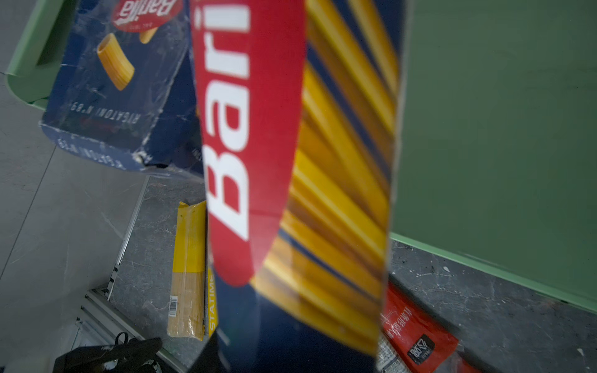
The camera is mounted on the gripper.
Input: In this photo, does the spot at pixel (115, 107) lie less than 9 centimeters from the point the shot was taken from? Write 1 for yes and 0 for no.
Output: 0
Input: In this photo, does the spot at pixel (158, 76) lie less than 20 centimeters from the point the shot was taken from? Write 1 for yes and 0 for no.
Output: 1
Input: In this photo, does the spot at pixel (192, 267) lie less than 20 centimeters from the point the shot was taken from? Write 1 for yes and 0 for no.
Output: 0
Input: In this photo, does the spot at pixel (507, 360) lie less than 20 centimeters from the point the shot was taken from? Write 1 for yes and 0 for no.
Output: 0
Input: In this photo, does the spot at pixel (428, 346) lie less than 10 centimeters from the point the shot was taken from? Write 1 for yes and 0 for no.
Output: 1
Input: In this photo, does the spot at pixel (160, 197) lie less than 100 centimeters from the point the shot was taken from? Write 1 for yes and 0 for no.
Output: 1
